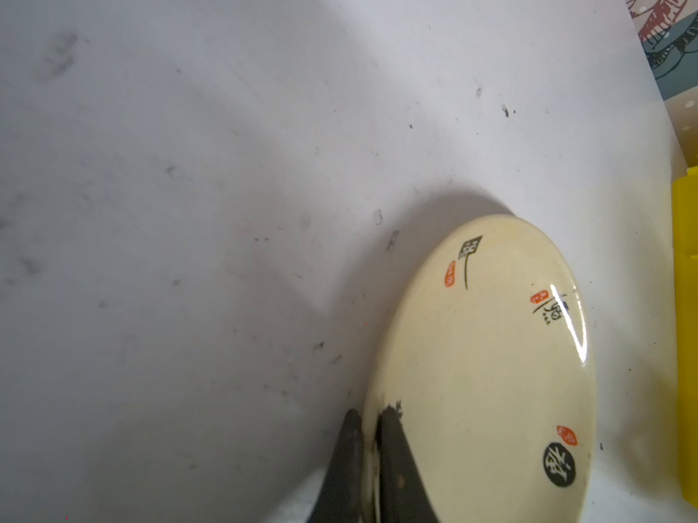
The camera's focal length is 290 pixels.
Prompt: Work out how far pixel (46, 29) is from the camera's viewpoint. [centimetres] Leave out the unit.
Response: 6.7

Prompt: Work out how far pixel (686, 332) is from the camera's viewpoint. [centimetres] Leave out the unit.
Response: 30.0

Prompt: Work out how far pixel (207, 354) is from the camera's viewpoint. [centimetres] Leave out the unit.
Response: 8.0

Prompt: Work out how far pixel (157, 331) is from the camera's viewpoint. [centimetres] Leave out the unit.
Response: 7.5

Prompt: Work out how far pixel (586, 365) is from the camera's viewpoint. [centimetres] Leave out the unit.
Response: 16.5

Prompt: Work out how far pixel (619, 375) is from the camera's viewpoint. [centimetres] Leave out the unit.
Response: 21.9

